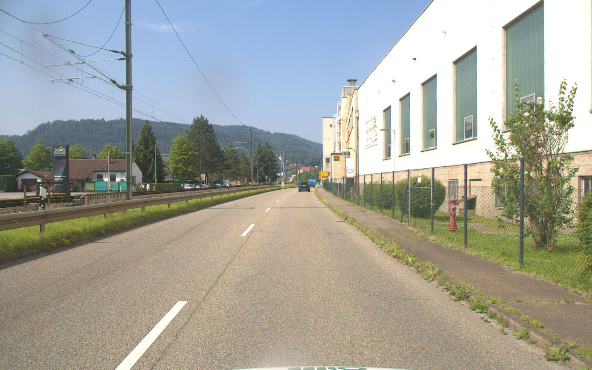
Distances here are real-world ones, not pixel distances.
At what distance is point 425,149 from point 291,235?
56.4 feet

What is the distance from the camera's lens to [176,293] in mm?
6846

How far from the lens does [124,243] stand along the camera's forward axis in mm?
12339

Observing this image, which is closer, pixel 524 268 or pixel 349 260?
pixel 524 268

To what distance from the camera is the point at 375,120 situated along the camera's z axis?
44.9 metres

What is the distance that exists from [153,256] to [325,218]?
483 inches

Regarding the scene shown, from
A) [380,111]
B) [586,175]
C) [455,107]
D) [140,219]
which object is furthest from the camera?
[380,111]

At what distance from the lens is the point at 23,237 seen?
1060 cm

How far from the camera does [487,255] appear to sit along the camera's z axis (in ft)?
32.9

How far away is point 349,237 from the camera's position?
1429 centimetres

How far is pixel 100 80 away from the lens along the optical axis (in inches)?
1065

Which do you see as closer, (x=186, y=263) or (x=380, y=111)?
(x=186, y=263)

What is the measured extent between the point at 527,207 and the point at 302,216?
43.0ft

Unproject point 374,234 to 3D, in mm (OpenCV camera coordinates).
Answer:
(2131, 1448, 14394)

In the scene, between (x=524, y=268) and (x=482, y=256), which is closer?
(x=524, y=268)

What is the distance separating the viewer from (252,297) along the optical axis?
22.2ft

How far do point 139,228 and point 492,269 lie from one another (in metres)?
11.3

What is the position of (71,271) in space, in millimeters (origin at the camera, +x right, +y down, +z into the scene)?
(-3865, 1435, 8382)

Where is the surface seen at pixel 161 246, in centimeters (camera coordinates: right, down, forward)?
(-327, 144, 1166)

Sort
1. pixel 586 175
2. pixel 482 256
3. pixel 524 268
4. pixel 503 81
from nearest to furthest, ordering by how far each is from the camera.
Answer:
pixel 524 268
pixel 482 256
pixel 586 175
pixel 503 81

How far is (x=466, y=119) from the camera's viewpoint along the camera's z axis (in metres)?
24.0

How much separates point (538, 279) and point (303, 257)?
14.9 ft

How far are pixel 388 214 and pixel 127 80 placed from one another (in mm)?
15389
